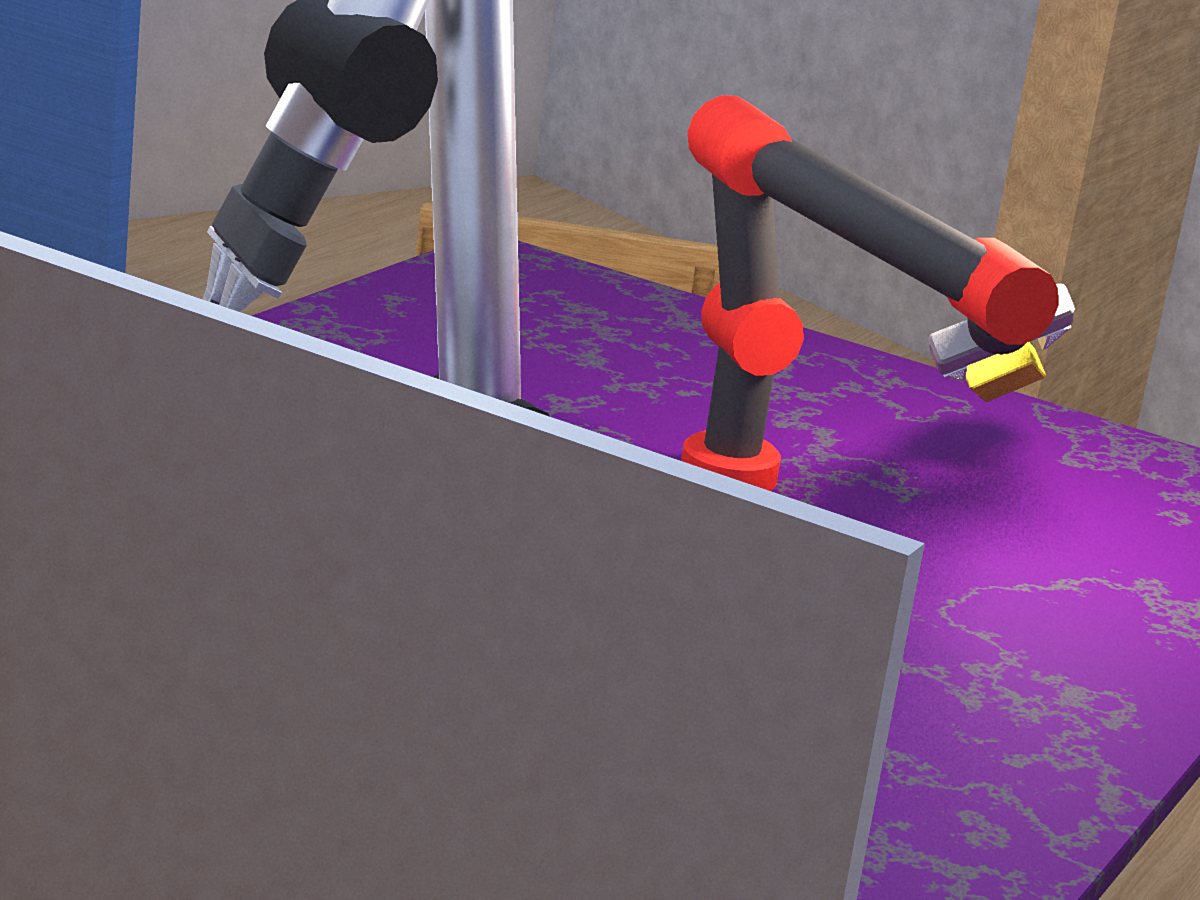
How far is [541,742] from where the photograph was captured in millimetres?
1379

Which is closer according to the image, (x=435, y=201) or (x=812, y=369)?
(x=435, y=201)

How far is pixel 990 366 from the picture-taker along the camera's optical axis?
2539 millimetres

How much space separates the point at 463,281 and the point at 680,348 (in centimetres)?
79.4

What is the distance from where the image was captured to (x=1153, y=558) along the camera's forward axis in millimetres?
2455

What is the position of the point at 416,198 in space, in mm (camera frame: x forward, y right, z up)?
(6407, -467, 640)

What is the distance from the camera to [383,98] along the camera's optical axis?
1880mm

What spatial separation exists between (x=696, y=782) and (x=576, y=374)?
141.8 centimetres

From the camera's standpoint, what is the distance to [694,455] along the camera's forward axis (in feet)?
8.090

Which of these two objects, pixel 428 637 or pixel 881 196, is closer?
pixel 428 637

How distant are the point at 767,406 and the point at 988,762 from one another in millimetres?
552

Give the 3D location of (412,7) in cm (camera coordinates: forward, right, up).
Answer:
(189.5, -14.1, 33.3)

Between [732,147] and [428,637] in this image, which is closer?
[428,637]

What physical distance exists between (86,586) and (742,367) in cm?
100.6

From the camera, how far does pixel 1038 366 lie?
8.435 ft

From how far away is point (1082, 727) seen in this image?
2.101 meters

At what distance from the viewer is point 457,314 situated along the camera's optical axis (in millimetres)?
2096
